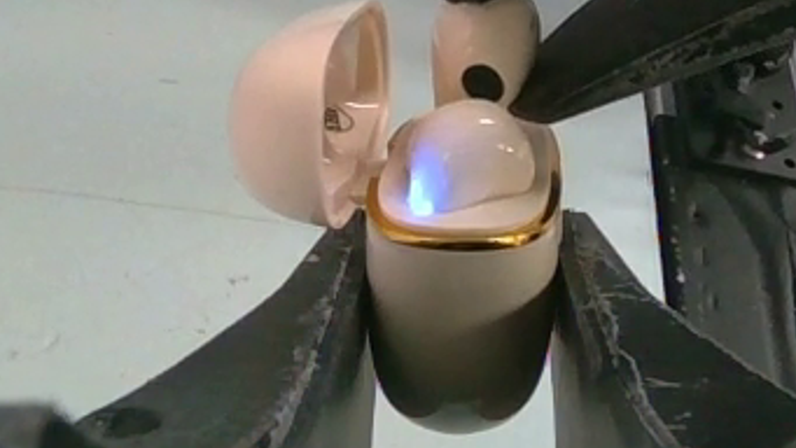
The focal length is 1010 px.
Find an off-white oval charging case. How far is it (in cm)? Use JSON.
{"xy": [458, 262], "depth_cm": 10.8}
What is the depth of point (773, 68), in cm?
54.8
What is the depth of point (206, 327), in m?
0.379
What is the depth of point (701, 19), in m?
0.124
